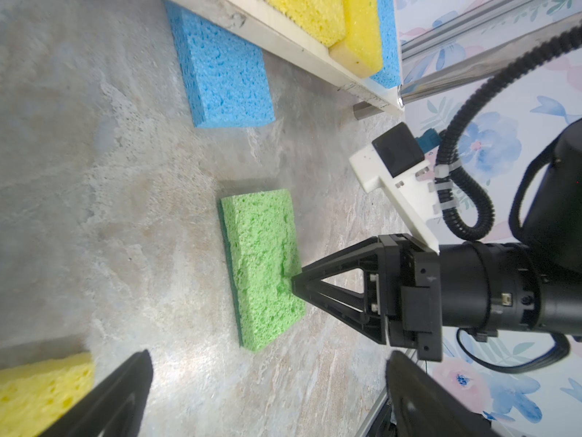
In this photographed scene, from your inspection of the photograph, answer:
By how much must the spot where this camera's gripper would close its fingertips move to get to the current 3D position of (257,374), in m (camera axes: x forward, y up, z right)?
(0.118, -0.075, -0.020)

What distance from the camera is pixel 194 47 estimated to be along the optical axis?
0.161 metres

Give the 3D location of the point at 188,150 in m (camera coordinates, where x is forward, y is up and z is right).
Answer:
(0.170, 0.046, -0.074)

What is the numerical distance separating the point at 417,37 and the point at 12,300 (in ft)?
2.917

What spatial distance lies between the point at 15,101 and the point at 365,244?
241 millimetres

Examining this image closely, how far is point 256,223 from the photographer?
0.630 feet

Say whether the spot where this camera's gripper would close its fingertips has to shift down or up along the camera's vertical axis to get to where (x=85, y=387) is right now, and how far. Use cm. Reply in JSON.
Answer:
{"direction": "down", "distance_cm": 2.1}

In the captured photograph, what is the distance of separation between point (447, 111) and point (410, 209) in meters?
0.650

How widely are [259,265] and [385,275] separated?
92 mm

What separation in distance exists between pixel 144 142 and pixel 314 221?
0.198m

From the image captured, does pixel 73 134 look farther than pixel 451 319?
No

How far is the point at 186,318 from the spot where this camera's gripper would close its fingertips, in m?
0.093

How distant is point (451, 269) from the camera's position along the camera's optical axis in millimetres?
178

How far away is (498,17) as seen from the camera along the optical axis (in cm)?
61.7

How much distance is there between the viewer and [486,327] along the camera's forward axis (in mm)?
173

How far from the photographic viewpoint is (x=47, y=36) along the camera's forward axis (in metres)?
0.112

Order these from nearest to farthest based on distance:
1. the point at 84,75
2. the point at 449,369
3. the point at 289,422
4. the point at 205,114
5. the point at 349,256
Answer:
the point at 84,75 < the point at 205,114 < the point at 349,256 < the point at 289,422 < the point at 449,369

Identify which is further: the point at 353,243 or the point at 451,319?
the point at 353,243

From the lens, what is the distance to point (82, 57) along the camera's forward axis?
123mm

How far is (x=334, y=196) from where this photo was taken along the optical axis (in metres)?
0.341

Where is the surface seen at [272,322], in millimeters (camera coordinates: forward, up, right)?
(202, -81, -16)

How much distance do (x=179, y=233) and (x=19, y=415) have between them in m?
0.104

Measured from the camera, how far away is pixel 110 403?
0.064m

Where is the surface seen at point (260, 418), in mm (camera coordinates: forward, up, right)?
(211, -166, -27)

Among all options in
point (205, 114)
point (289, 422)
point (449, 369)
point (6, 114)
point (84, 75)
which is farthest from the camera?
point (449, 369)

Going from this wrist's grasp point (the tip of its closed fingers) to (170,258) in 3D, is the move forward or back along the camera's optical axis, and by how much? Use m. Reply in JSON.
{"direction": "forward", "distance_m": 0.062}
